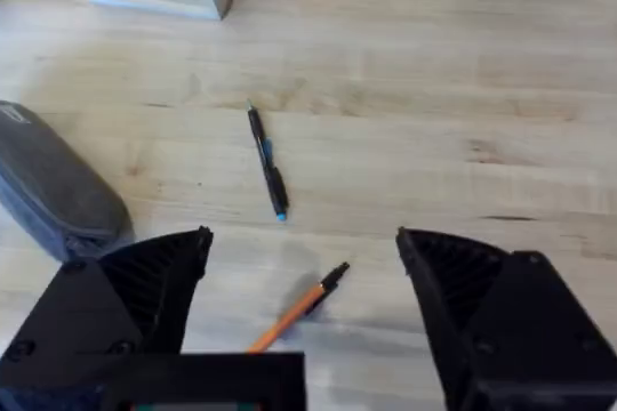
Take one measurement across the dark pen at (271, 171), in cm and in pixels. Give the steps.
Physical size ≈ 13.6 cm
Endpoints: (254, 107), (285, 220)
Apparent size = √((285 - 254)² + (220 - 107)²) = 117 px
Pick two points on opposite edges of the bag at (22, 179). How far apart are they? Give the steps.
Physical size ≈ 8.8 cm
Endpoints: (1, 201), (62, 140)
Apparent size = √((62 - 1)² + (201 - 140)²) = 86 px
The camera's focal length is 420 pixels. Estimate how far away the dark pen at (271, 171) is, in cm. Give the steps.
Depth = focal length · physical size / apparent size = 420 · 13.6 / 117 = 48.8 cm
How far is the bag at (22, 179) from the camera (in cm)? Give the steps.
Depth = focal length · physical size / apparent size = 420 · 8.8 / 86 = 43.0 cm
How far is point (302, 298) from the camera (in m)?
0.424
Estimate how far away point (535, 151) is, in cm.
44.3
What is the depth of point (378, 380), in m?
0.400
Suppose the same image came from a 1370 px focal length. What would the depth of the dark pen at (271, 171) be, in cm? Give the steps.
Depth = focal length · physical size / apparent size = 1370 · 13.6 / 117 = 159.2 cm
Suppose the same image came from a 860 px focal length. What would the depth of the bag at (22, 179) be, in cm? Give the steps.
Depth = focal length · physical size / apparent size = 860 · 8.8 / 86 = 88.0 cm
